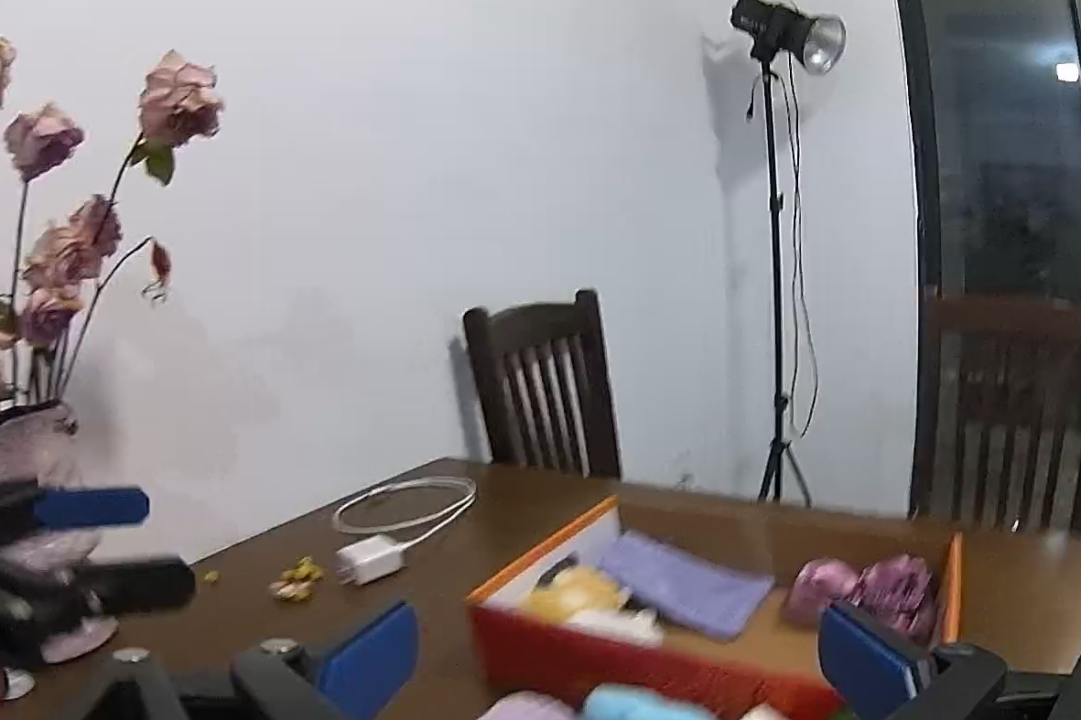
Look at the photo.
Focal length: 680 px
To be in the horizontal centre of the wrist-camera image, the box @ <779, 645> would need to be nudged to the left.
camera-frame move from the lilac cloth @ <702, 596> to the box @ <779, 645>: 5.7 centimetres to the right, 3.2 centimetres down and 4.8 centimetres back
